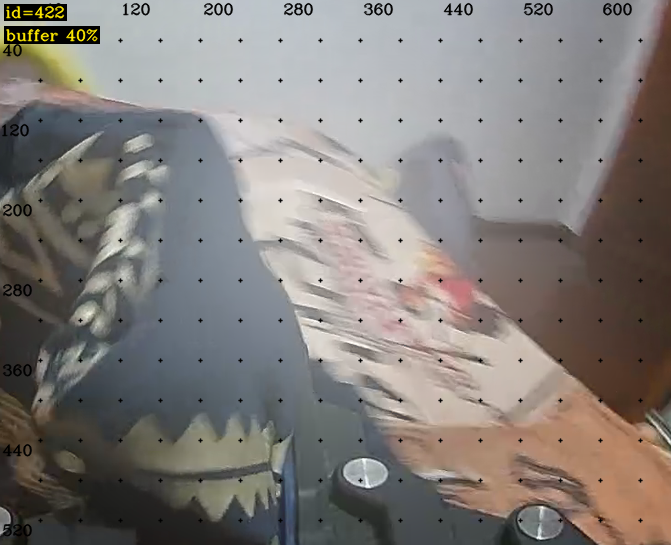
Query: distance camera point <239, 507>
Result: Estimated at 0.07 metres.
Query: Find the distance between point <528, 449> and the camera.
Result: About 0.45 metres from the camera.
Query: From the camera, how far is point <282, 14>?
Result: Looks like 1.34 metres.
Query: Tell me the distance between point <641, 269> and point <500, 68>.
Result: 0.91 metres or so.
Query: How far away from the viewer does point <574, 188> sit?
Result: About 2.17 metres from the camera.
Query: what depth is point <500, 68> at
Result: Somewhere near 1.69 metres.
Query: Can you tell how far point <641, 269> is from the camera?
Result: Approximately 1.87 metres.
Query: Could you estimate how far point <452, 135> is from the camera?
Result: 1.77 metres.
